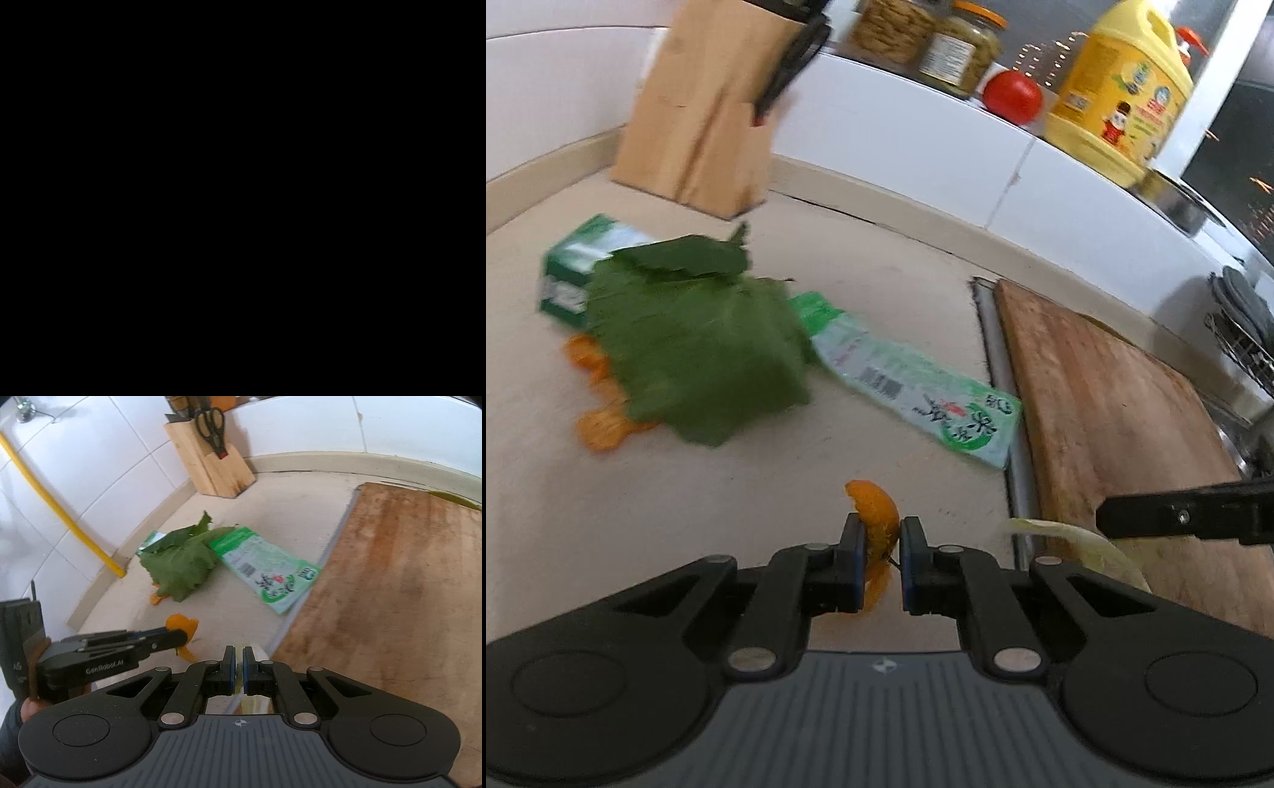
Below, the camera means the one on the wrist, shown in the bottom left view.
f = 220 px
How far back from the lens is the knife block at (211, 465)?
approx. 0.397 m
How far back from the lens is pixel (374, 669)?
approx. 0.146 m
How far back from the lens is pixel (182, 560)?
approx. 0.302 m
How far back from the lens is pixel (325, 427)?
approx. 0.298 m
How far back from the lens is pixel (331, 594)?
approx. 0.202 m
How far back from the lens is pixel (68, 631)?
approx. 0.442 m
